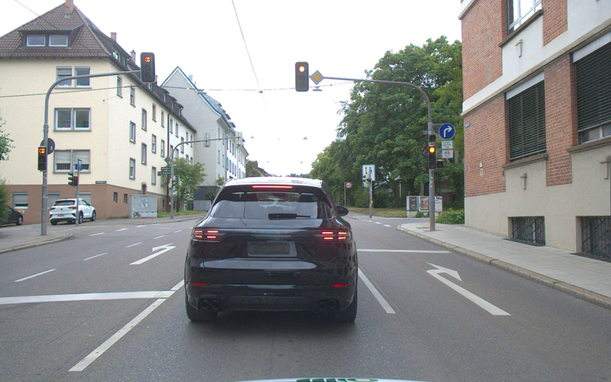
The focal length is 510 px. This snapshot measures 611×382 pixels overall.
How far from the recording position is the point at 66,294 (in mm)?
7825

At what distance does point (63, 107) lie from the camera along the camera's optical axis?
3703 centimetres

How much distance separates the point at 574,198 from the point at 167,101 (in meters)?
53.3

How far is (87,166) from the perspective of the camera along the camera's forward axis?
3728 centimetres

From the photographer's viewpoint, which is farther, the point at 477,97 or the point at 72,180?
the point at 72,180

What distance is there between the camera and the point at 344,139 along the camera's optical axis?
5490cm

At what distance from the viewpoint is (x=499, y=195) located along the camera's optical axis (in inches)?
656

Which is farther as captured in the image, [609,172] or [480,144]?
[480,144]

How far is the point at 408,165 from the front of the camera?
40101 mm

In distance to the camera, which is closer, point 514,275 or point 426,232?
point 514,275

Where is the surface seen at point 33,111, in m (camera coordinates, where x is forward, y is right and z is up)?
(36.93, -19.89, 5.20)

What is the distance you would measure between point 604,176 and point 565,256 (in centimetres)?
183

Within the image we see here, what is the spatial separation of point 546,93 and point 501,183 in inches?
149

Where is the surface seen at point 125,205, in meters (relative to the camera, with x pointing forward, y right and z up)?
(40.54, -14.59, -1.34)

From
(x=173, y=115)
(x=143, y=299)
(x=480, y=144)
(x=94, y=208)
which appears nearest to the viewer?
(x=143, y=299)

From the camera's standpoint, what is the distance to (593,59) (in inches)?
458

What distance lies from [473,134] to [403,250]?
708 cm

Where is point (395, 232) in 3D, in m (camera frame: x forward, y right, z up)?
(20.34, 3.35, -1.67)

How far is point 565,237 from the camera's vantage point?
12620 mm

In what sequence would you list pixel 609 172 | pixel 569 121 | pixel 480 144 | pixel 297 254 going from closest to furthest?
1. pixel 297 254
2. pixel 609 172
3. pixel 569 121
4. pixel 480 144

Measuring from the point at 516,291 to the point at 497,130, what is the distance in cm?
969

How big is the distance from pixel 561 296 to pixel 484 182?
10503 mm

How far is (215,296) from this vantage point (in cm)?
531
